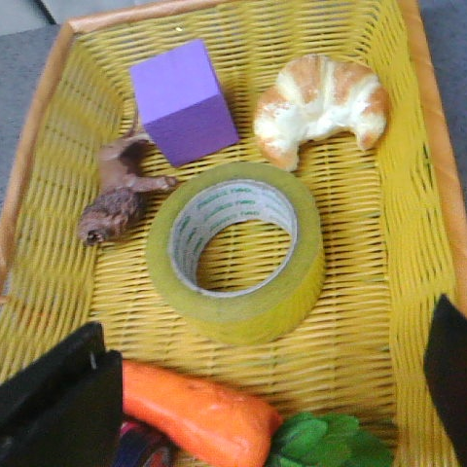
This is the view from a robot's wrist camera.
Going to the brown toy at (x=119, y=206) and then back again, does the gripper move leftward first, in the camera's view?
yes
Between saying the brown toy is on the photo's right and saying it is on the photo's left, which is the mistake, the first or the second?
the first
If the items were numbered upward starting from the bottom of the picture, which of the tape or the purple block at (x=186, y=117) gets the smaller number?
the tape
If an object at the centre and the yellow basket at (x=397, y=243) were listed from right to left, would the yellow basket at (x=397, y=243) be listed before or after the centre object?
before
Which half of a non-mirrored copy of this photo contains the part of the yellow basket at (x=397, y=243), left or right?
right
